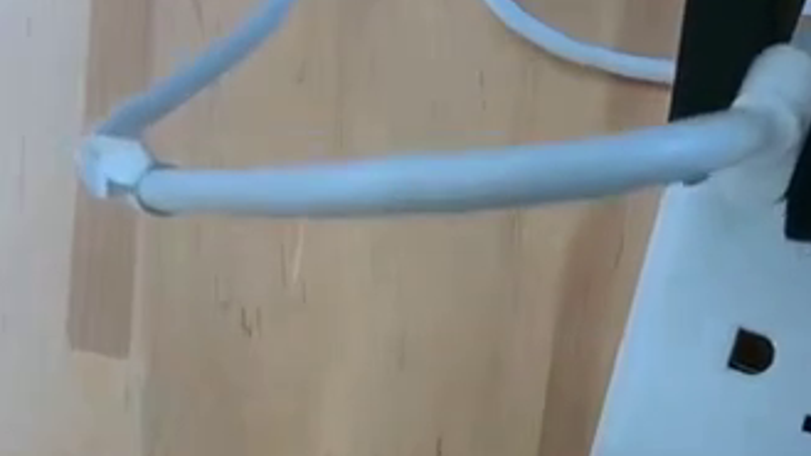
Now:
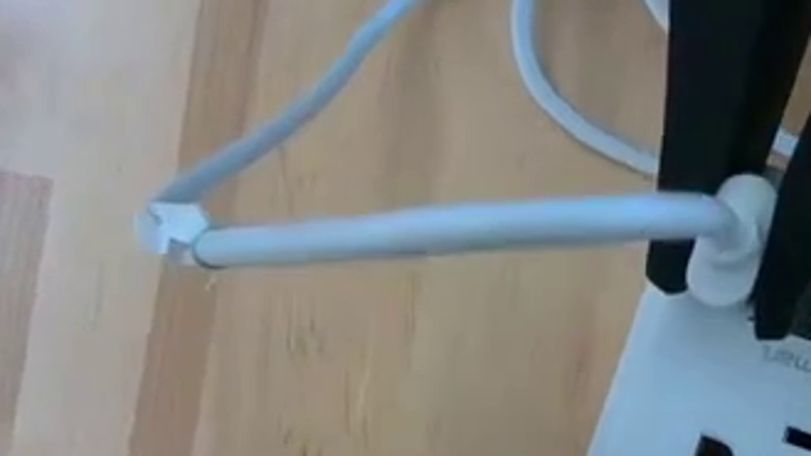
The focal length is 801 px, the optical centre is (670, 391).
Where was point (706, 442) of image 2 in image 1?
moved
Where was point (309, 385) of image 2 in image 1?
[244, 248]
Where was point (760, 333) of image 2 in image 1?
moved
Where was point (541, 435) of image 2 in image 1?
[482, 284]
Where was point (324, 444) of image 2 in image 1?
[263, 308]
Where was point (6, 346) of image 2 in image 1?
out of view
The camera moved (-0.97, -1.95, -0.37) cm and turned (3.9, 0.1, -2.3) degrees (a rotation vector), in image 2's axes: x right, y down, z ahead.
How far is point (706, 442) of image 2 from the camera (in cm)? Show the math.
Match in image 1: it moved, so can't triangulate
Depth ≈ 10.5 cm
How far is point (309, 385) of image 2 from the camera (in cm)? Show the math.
Match in image 1: (244, 248)
Lens distortion: small
With the camera's turn undone = (244, 248) rotated by (-3.9, -0.1, 2.3) degrees = (252, 287)
Disparity in y = 287 - 385 = -98 px
Pixels from centre = 287 - 391 = -104 px
Depth = (focal length × move down - pixels from centre × move ahead) / disparity = (801 × (-1.95) - (-104) × (-0.37)) / (-98) = (-1561.95 - 38.48) / (-98) = -1600.43 / (-98) = 16.3 cm
